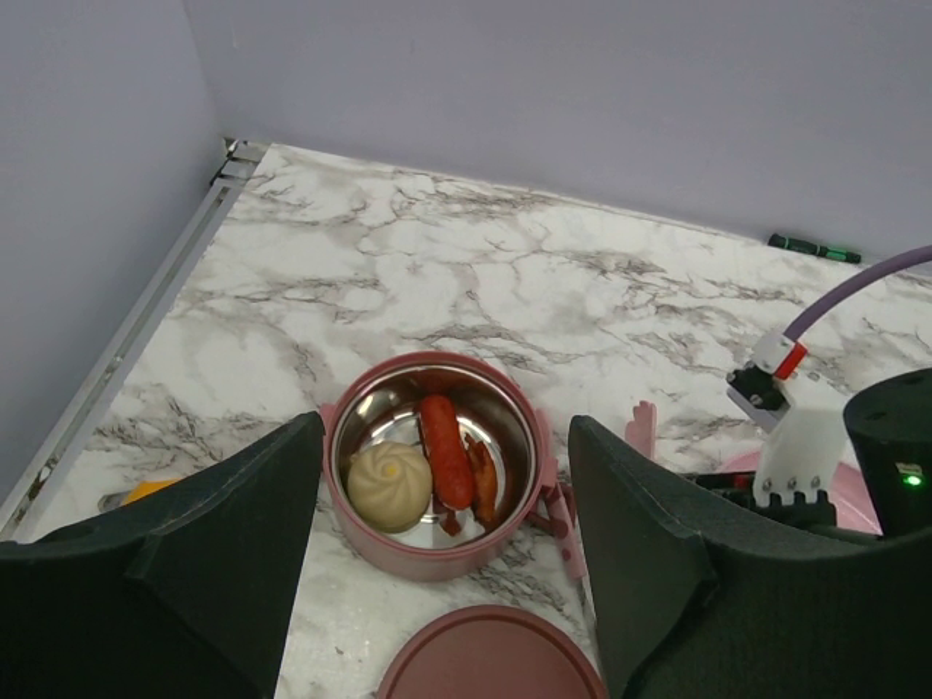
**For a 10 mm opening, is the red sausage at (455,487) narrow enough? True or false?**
false

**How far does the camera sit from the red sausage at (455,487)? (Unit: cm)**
approx. 38.4 cm

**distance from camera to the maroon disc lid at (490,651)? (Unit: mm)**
approx. 362 mm

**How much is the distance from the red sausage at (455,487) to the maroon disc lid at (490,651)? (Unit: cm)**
approx. 10.5 cm

